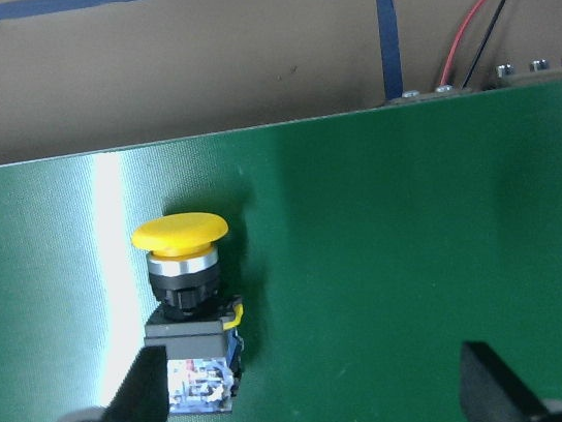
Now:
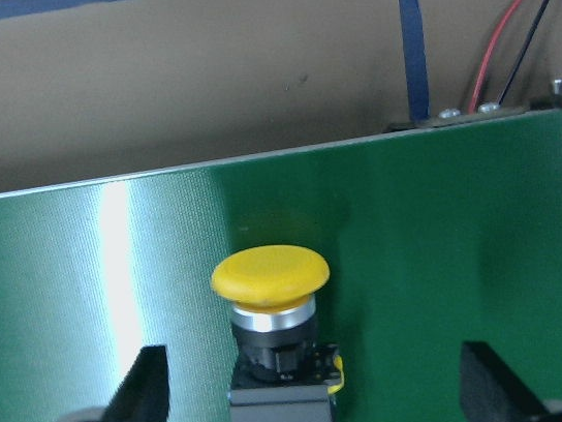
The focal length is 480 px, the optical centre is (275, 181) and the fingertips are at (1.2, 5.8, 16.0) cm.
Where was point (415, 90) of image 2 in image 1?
[391, 79]
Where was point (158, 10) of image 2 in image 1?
[167, 9]
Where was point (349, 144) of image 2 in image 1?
[325, 118]
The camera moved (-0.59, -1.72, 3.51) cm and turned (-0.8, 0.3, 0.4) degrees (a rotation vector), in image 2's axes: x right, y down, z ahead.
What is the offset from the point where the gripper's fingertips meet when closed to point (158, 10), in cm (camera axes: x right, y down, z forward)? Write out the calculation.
In image 1: (167, 9)
Lens distortion: small
With the camera's turn undone = (167, 9) rotated by (0.8, -0.3, -0.4) degrees = (163, 2)
Shift in y = 2 - 10 = -8 px, too small to triangulate
Depth by eye ≈ 24.3 cm
Right of the camera = (x - centre x) · depth / focal length = (158 - 275) · 24.3 / 480 = -5.9 cm
Down from the camera = (y - centre y) · depth / focal length = (10 - 181) · 24.3 / 480 = -8.7 cm
Offset = (right, down, depth) - fingertips = (-5.9, -8.7, 24.3) - (1.2, 5.8, 16.0) = (-7.1, -14.5, 8.3) cm
Between the fingers? no
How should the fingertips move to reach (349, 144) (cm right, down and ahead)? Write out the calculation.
In image 1: (325, 118)
Lens distortion: small
With the camera's turn undone = (325, 118) rotated by (0.8, -0.3, -0.4) degrees = (322, 111)
Shift in y = 111 - 144 = -33 px
Pixels from centre = 111 - 181 = -70 px
Depth = (focal length · move down - pixels from centre · move ahead) / shift = (480 · (-1.72) - (-70) · 3.51) / (-33) = (-825.6 - (-245.7)) / (-33) = -579.9 / (-33) = 17.6 cm
Right of the camera = (x - centre x) · depth / focal length = (349 - 275) · 17.6 / 480 = 2.7 cm
Down from the camera = (y - centre y) · depth / focal length = (144 - 181) · 17.6 / 480 = -1.4 cm
Offset = (right, down, depth) - fingertips = (2.7, -1.4, 17.6) - (1.2, 5.8, 16.0) = (1.5, -7.2, 1.6) cm
Between the fingers? no
